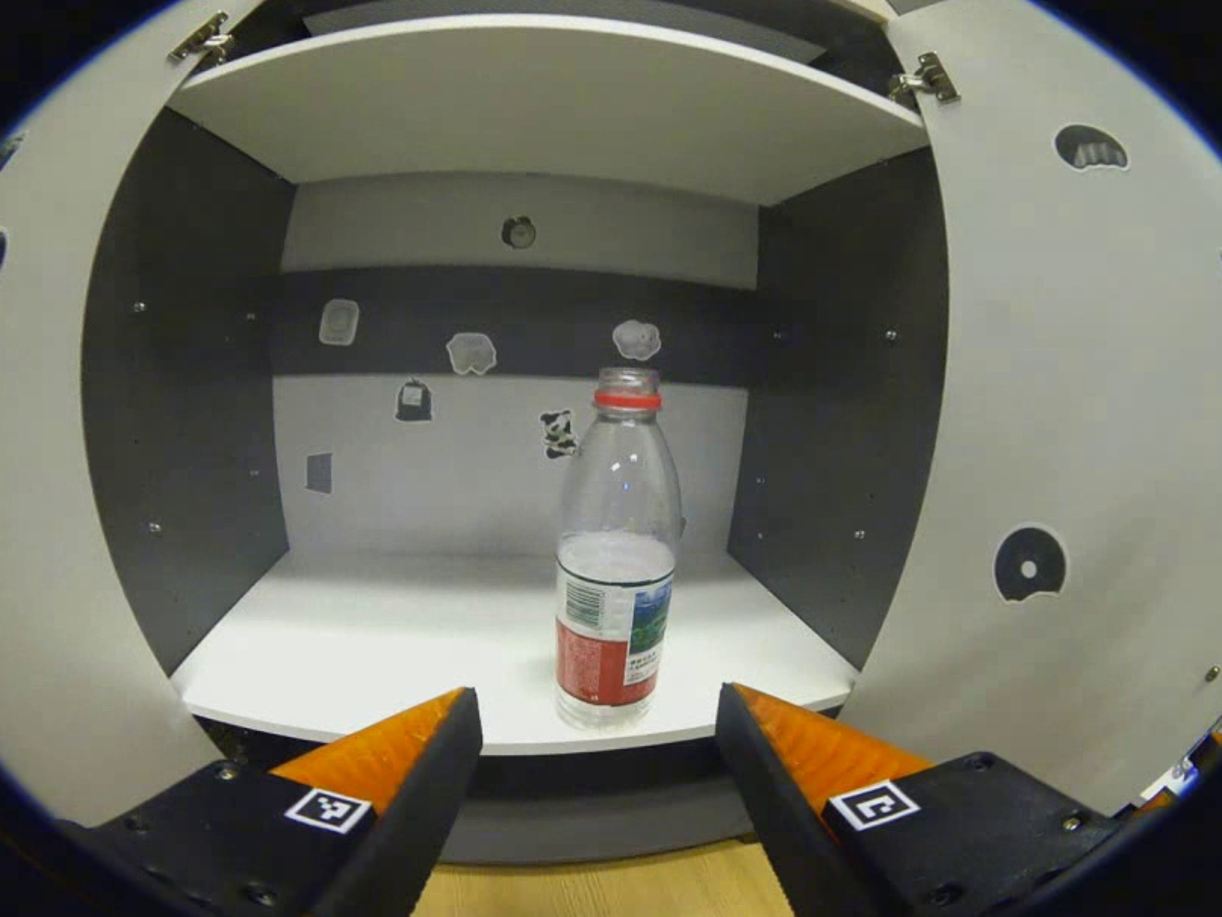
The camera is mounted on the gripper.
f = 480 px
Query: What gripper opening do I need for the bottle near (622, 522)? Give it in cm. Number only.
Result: 5.4
